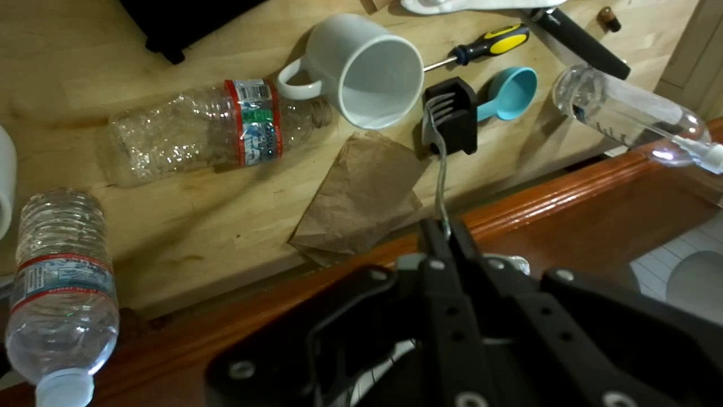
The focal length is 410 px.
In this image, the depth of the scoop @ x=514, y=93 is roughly 553 mm.
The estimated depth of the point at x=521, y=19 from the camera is 503 mm.
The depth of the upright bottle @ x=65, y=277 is 284 mm.
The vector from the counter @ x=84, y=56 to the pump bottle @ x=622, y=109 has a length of 624 mm.
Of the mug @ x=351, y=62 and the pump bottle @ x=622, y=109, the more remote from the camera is the pump bottle.
